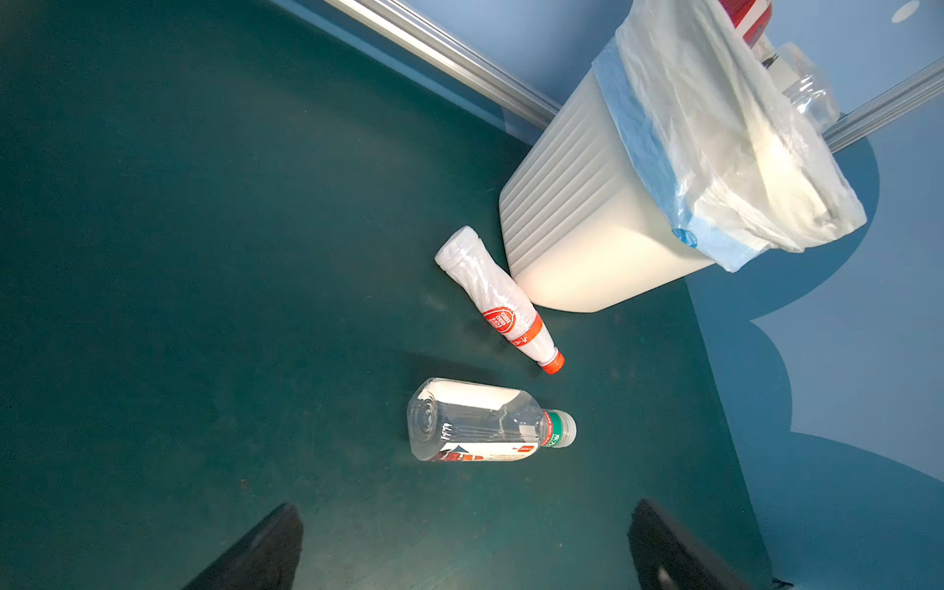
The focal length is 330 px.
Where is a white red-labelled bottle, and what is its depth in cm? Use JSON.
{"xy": [463, 256], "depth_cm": 35.5}
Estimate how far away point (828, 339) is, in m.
0.60
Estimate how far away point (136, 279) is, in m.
0.25
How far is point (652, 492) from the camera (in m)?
0.48
